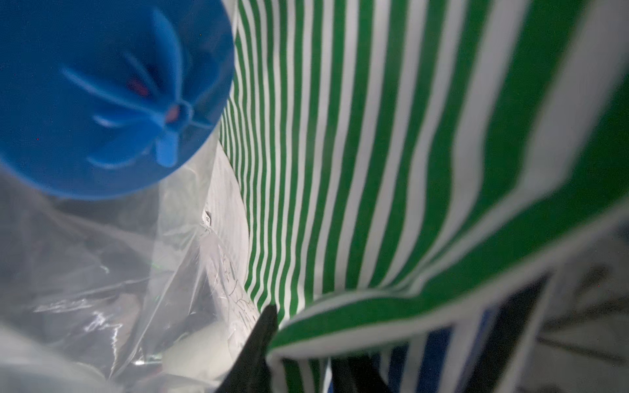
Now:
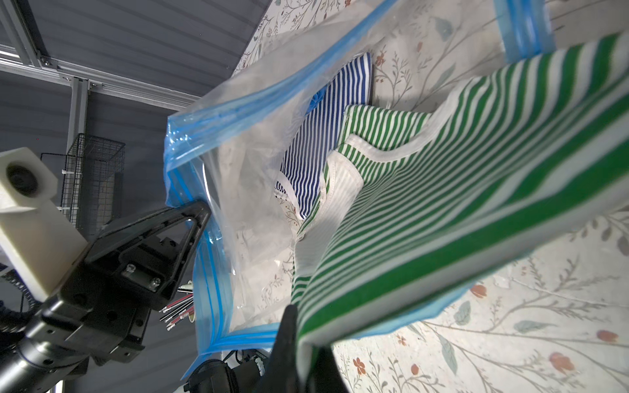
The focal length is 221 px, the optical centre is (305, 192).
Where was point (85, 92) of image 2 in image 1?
out of view
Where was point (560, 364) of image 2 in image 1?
out of view
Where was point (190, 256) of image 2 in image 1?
moved
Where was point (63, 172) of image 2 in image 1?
out of view
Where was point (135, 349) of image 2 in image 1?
out of view
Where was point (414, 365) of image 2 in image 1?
out of view
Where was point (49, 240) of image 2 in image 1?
out of view
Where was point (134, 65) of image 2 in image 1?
out of view
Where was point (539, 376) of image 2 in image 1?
out of view
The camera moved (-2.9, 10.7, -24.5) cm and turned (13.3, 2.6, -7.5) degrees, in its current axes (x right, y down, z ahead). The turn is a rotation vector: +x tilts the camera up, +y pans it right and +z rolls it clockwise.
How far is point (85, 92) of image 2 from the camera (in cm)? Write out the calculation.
Match in image 1: out of view, so can't triangulate
Estimated depth ≈ 62.9 cm
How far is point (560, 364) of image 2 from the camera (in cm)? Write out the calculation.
Match in image 1: out of view, so can't triangulate
Estimated depth ≈ 15.3 cm
